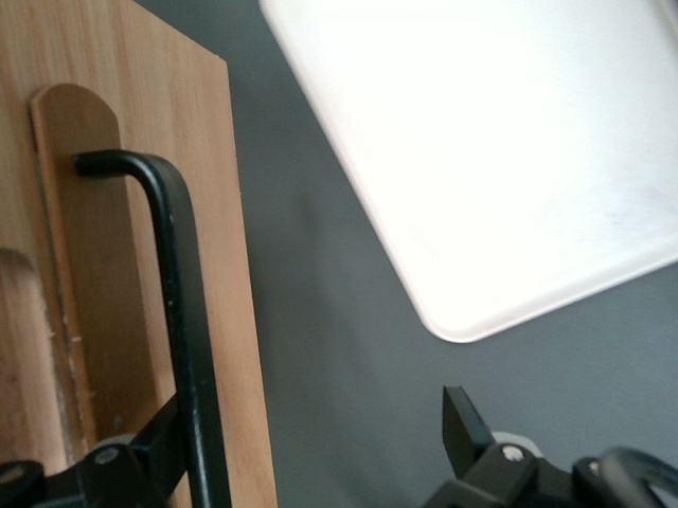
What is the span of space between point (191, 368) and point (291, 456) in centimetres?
37.6

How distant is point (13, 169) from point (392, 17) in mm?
337

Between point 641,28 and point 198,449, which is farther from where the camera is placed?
point 641,28

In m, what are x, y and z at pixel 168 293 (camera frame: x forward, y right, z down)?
(0.117, -0.050, 0.011)

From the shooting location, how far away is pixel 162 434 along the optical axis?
0.367 feet

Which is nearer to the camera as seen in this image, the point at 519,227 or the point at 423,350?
the point at 519,227

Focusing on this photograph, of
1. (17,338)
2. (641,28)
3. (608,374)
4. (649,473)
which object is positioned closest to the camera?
(649,473)

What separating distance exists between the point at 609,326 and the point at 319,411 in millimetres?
286

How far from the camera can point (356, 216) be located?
0.39m

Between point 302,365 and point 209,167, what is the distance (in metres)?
0.28

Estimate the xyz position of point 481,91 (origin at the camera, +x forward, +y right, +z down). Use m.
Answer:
(0.348, 0.118, -0.140)

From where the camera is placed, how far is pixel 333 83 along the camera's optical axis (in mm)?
377

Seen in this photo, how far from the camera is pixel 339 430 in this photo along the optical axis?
425 millimetres

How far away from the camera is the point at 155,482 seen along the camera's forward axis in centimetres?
10.7

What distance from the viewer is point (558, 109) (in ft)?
1.10

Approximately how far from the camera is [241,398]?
195 mm

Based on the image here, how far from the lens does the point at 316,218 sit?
400 millimetres
